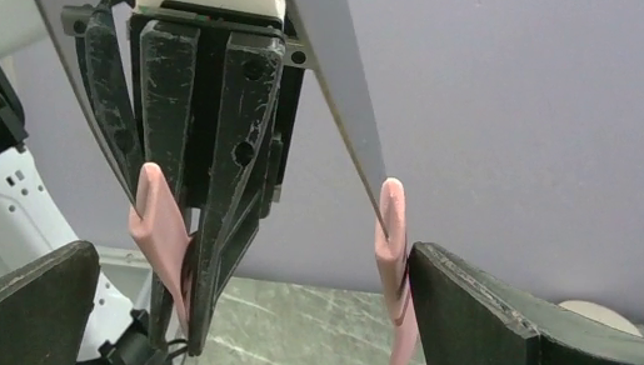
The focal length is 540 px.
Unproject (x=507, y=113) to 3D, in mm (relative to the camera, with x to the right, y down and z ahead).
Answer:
(226, -85, 690)

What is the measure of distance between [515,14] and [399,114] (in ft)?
0.562

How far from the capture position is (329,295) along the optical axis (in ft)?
2.600

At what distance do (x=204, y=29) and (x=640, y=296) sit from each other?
2.761 feet

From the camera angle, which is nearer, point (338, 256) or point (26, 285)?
point (26, 285)

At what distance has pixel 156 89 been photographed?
0.198 meters

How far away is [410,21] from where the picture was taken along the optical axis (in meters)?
0.636

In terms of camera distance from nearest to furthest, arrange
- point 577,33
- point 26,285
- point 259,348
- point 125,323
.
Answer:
point 26,285, point 125,323, point 577,33, point 259,348

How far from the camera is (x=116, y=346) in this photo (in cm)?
47.9

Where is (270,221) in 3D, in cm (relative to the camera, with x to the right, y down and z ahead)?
(-7.6, 5.7, 78.1)

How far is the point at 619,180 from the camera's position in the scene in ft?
2.409

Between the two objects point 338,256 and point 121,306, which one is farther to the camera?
point 338,256

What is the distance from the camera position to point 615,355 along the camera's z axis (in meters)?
0.070

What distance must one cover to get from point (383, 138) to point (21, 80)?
0.490m

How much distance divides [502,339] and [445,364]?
0.029 meters

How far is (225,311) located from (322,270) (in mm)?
162

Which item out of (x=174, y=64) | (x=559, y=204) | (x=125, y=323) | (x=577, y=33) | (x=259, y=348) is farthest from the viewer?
(x=559, y=204)

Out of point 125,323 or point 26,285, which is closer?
point 26,285

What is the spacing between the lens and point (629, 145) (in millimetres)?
708

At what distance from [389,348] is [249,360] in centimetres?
18.5

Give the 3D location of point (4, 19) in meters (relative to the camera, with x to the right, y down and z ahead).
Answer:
(-0.202, -0.104, 0.326)

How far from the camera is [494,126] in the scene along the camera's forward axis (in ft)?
2.296

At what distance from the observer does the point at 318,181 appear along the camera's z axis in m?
0.746
